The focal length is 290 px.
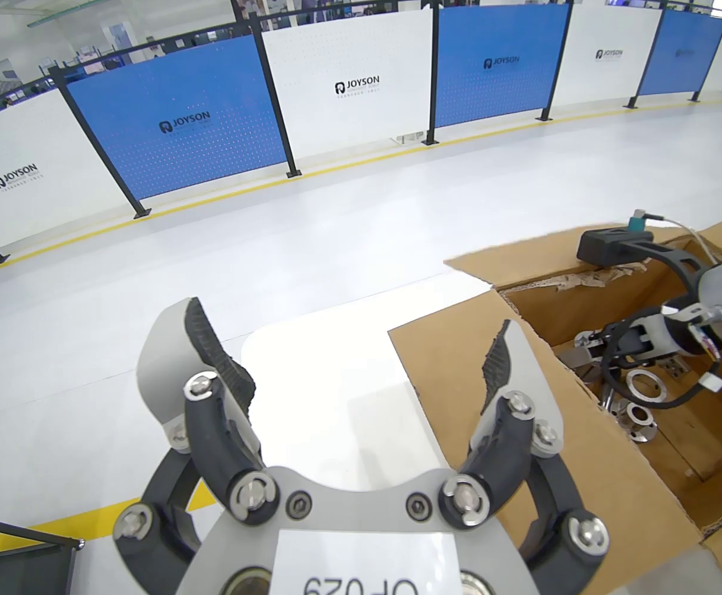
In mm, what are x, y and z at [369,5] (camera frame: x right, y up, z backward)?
(68, 2258, -2134)

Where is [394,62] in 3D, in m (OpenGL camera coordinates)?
(0.285, 1.990, -2.395)

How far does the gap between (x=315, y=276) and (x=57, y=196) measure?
2442 millimetres

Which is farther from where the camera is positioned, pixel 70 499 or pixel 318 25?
pixel 318 25

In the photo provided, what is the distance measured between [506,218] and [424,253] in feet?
2.163

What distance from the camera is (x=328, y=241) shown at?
6.019ft

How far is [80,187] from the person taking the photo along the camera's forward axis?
85.76 inches

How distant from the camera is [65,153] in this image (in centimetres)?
201.2

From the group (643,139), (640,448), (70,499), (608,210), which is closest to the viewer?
(640,448)

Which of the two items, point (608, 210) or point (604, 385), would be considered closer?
point (604, 385)

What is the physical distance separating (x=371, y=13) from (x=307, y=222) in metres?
1.754

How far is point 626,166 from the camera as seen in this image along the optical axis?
2.260 meters

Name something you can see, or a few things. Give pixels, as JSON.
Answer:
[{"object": "box", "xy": [475, 375]}]

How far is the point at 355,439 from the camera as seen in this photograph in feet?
1.156

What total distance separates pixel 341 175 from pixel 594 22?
9.775 ft

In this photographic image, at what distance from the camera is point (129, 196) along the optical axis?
2326mm

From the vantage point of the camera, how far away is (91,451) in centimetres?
100.6

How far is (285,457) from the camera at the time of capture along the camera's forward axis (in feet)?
1.124
